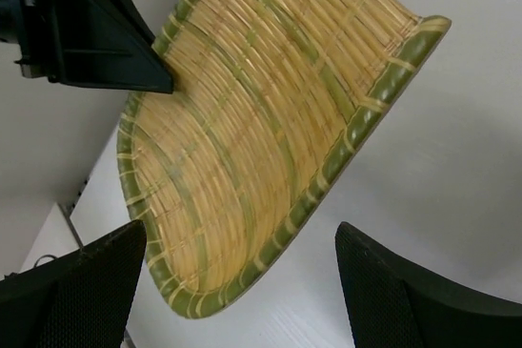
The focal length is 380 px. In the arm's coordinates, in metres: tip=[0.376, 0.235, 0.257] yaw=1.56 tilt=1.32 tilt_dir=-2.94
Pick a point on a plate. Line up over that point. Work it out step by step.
Plate: at (255, 126)
Spot straight below the gripper: (269, 237)
Offset right in the picture ≈ -0.016 m
Offset up in the picture ≈ 0.065 m
Picture right, in the arm's axes = (cos(yaw), sin(yaw)) = (cos(1.56), sin(1.56)) = (0.011, 1.000)
Picture up, in the arm's axes = (-sin(yaw), cos(yaw)) = (-1.000, 0.011)
Move = offset right × picture right + offset up × picture up = -0.016 × (0.011, 1.000) + 0.065 × (-1.000, 0.011) = (-0.065, -0.015) m
New position = tip + move = (0.376, 0.235) + (-0.065, -0.015) = (0.311, 0.220) m
Length of the move = √((-0.065)² + (-0.015)²) = 0.067 m
Lined up to begin with (within 0.02 m)? 0.067 ≥ 0.02, so no
